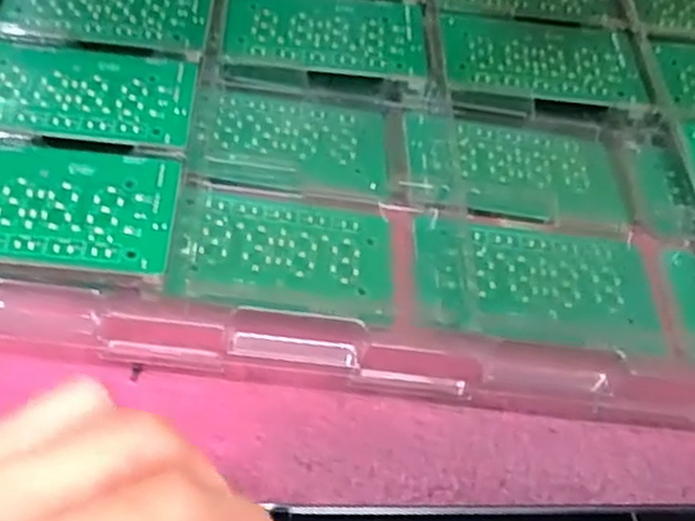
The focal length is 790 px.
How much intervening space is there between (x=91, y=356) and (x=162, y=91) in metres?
0.134

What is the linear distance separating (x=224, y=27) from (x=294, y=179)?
0.097 m

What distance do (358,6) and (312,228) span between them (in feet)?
0.492

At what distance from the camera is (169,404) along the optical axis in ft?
1.001

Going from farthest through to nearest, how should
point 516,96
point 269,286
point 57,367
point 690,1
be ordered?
point 690,1
point 516,96
point 269,286
point 57,367

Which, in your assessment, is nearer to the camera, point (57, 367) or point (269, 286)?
point (57, 367)

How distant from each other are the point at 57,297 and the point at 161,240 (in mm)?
47

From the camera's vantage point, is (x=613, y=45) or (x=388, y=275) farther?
(x=613, y=45)

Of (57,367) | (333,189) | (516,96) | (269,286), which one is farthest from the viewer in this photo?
(516,96)

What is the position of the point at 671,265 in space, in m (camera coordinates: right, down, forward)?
(0.146, 0.002, 0.382)

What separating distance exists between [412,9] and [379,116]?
78mm

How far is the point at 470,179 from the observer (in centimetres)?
38.7

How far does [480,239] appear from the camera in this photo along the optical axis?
0.370 meters

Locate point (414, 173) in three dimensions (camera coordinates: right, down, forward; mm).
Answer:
(31, -42, 384)

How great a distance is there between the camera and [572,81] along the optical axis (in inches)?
16.95

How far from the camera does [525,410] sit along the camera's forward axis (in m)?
0.336

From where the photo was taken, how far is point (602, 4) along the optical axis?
1.564ft

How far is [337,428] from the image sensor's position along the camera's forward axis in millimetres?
312

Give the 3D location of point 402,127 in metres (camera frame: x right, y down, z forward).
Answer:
(0.027, -0.067, 0.403)

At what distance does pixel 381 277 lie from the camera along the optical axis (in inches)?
13.62

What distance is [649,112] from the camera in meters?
0.428

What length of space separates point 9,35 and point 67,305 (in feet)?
0.507

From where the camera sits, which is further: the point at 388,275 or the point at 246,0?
the point at 246,0
